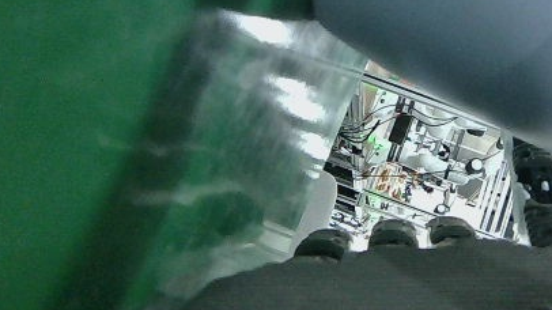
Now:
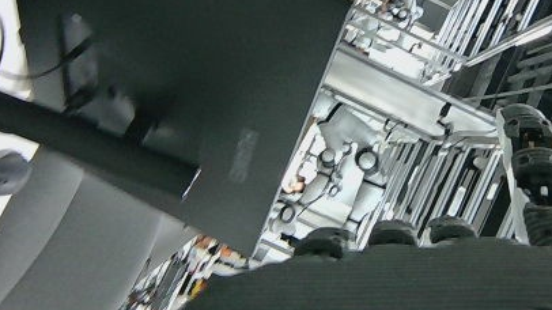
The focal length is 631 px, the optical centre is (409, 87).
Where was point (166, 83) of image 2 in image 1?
out of view
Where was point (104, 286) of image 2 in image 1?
out of view
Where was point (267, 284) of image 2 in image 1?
on the gripper
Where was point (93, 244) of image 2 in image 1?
out of view
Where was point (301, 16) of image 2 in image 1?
out of view
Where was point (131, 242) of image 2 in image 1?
out of view
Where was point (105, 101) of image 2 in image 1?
out of view
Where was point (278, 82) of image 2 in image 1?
out of view
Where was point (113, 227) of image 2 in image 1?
out of view
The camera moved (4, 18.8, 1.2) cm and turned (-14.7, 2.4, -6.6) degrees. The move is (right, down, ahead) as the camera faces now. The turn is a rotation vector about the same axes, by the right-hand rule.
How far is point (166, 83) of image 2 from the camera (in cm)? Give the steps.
Match in image 1: out of view, so can't triangulate
Estimated depth: about 63.8 cm
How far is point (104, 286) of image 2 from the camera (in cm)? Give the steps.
Match in image 1: out of view, so can't triangulate
Estimated depth: about 178.1 cm
